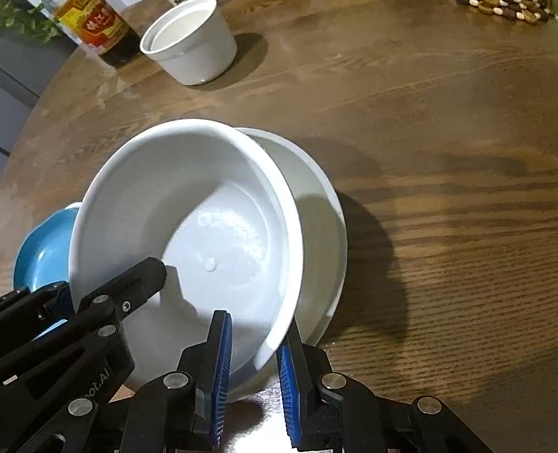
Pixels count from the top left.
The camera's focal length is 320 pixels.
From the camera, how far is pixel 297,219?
101 mm.

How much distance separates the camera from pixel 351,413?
The depth is 65 mm.

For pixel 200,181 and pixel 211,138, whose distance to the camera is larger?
My answer is pixel 200,181.

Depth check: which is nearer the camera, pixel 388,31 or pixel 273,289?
That's pixel 273,289.

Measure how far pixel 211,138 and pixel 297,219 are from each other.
It's about 53 mm.

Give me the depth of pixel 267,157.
Pixel 267,157 sits about 109 mm away.

